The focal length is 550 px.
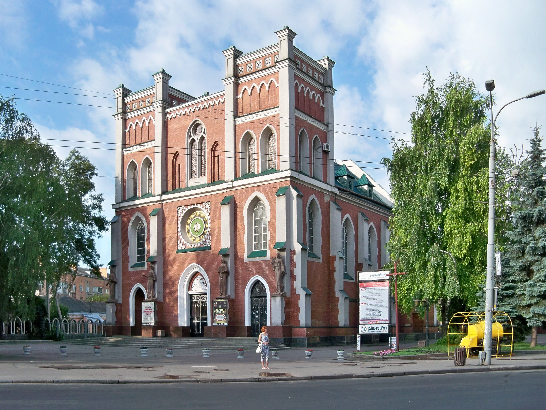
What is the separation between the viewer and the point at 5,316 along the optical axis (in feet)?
81.4

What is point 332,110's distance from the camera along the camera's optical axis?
36900 mm

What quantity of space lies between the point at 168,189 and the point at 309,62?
13031 millimetres

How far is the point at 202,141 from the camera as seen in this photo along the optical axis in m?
37.4

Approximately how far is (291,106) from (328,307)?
1269cm

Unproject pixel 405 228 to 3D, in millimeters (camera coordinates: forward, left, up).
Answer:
(28552, -6946, -1215)

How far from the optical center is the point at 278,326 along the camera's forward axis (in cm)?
3039

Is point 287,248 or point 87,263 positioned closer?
point 287,248

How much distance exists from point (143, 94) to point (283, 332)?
21035 mm

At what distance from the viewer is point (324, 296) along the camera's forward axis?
34245 mm

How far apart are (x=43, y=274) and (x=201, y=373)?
10.6 m

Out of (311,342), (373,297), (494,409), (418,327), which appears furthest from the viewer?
(418,327)

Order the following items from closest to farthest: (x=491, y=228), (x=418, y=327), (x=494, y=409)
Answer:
(x=494, y=409) < (x=491, y=228) < (x=418, y=327)

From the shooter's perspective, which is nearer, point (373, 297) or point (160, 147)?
point (373, 297)

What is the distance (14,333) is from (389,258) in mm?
35570

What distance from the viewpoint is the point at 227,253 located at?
33.2 meters

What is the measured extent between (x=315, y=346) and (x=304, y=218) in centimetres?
755

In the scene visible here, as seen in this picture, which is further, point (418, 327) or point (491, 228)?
point (418, 327)

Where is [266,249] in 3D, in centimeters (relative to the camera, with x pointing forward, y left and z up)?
(3291, 42, -267)

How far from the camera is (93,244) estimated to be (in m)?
43.1

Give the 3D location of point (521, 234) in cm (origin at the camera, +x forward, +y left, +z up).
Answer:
(2814, -1281, -152)

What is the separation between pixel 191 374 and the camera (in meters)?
17.2

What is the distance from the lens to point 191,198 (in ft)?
120
